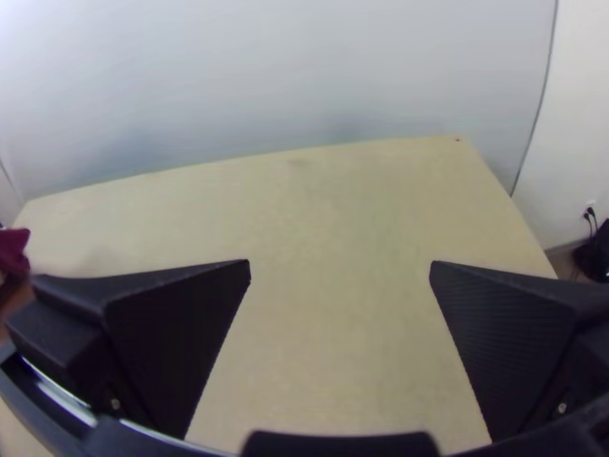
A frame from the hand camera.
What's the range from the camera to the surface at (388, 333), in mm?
approximately 268 mm
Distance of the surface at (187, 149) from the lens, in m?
approximately 0.64 m
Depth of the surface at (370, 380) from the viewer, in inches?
approximately 9 in
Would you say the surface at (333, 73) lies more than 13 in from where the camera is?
yes
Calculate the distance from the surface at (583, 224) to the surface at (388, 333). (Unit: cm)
approximately 135 cm
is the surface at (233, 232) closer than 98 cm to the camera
yes
